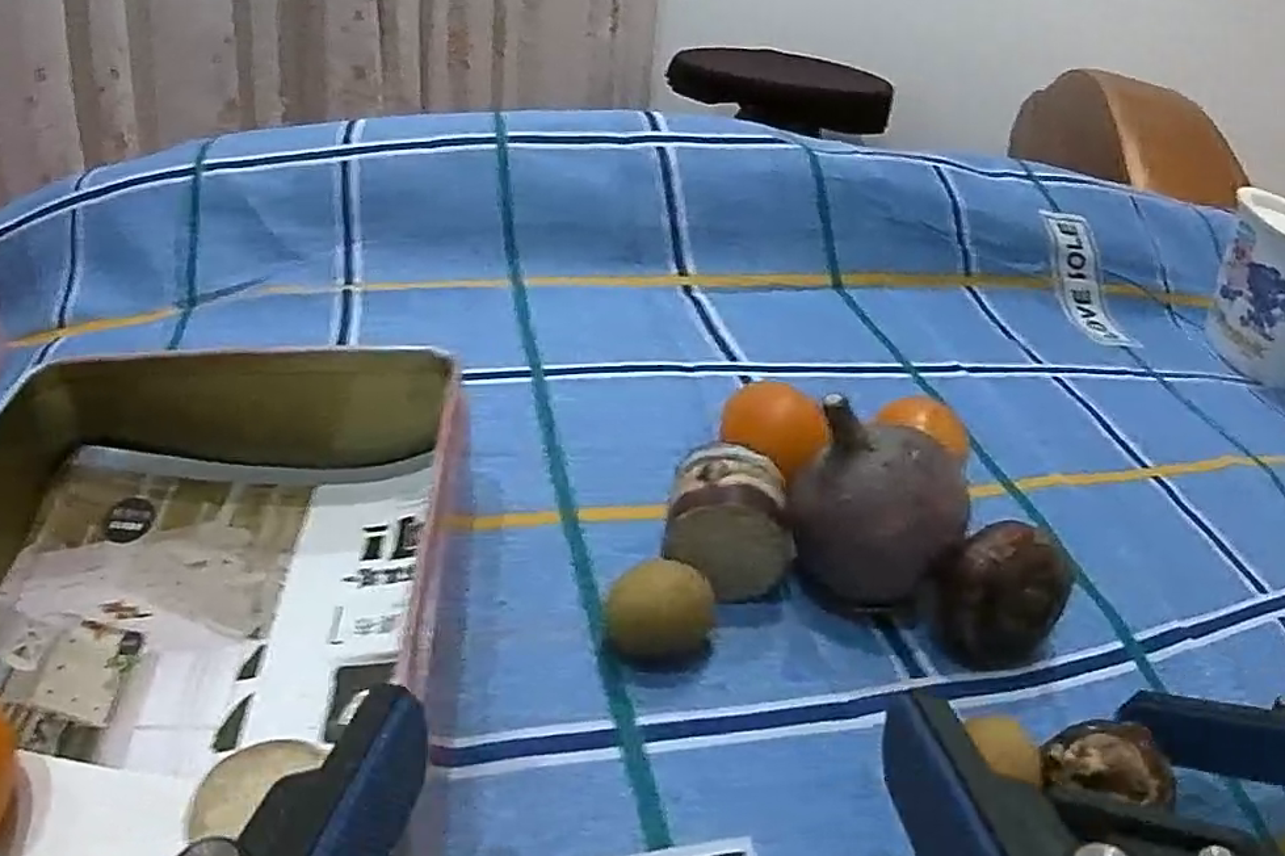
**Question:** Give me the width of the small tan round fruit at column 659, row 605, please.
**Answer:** 2.7 cm

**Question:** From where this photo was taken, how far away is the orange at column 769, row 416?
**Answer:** 24.5 cm

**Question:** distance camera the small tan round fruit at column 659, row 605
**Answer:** 19.2 cm

